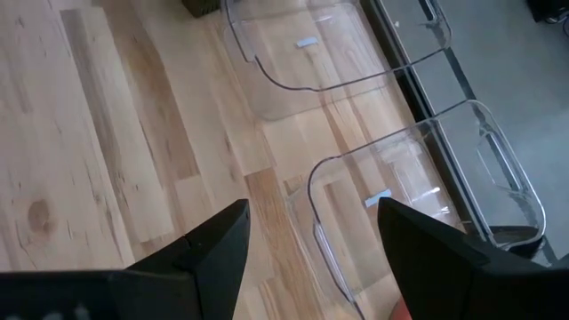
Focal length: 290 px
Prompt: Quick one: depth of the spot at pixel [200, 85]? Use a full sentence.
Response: The range from the camera to the spot at pixel [200, 85] is 35.9 cm.

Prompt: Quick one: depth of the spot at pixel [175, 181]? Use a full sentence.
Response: The range from the camera to the spot at pixel [175, 181] is 32.3 cm.

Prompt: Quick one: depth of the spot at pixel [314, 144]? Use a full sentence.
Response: The range from the camera to the spot at pixel [314, 144] is 38.5 cm.

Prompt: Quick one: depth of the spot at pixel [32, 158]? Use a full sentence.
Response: The range from the camera to the spot at pixel [32, 158] is 28.8 cm.

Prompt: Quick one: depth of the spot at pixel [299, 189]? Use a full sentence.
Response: The range from the camera to the spot at pixel [299, 189] is 36.3 cm.

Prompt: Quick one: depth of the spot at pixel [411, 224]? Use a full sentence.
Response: The range from the camera to the spot at pixel [411, 224] is 8.2 cm.

